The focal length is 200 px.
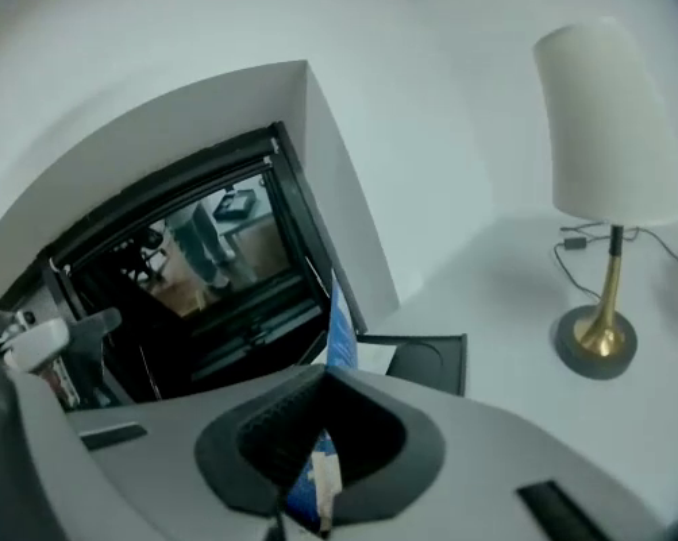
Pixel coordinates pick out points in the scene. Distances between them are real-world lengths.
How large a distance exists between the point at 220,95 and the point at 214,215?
1.110m

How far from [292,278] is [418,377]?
1115mm

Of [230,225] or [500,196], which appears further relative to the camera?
[230,225]

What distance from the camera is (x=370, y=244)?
48.5 cm

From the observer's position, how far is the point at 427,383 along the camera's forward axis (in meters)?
0.208

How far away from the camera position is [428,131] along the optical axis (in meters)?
0.463

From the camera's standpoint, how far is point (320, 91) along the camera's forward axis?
1.109 ft

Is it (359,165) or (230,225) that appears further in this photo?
(230,225)

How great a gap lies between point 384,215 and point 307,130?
0.305 meters

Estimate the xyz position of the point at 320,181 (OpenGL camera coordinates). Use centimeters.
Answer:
(-5.0, 25.4, -54.8)

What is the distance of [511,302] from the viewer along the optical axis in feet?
1.082

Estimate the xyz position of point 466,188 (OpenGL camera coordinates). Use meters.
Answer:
(0.399, 0.251, -0.554)

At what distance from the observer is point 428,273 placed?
0.523m

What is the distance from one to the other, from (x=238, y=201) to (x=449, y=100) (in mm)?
1283

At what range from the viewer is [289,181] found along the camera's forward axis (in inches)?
23.83

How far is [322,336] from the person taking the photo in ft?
1.161

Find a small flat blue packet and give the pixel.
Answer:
[341,329]

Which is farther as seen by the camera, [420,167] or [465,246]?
[465,246]
